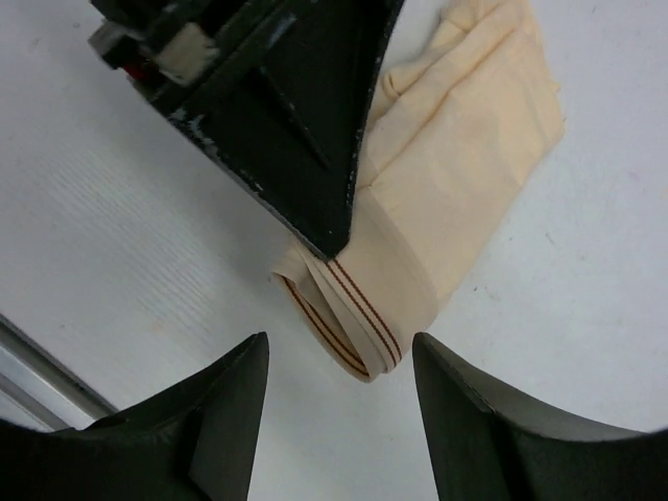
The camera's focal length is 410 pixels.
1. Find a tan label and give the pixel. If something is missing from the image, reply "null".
null
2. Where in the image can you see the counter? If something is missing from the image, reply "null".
(585, 313)
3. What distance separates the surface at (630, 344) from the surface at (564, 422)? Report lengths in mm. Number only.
324
